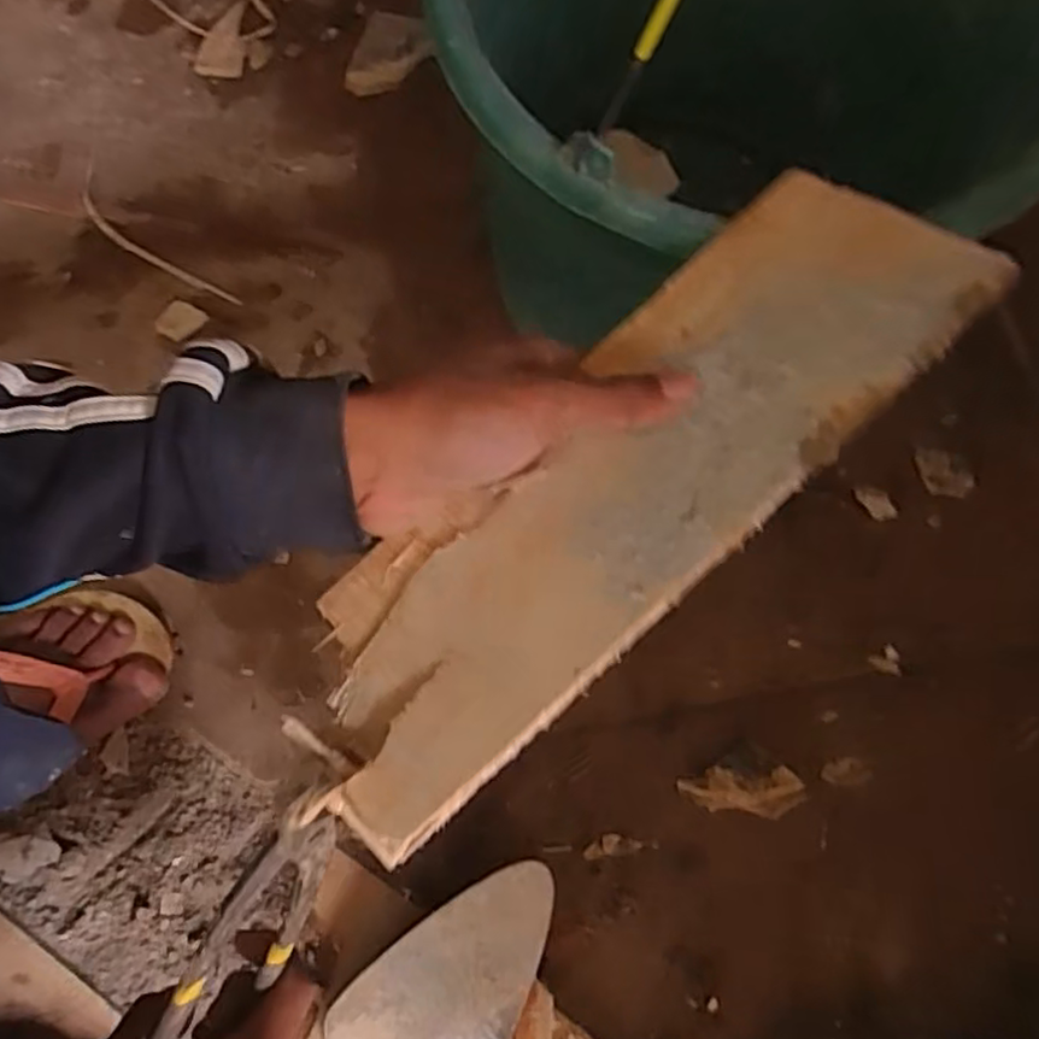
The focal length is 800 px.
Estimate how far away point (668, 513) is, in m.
0.270
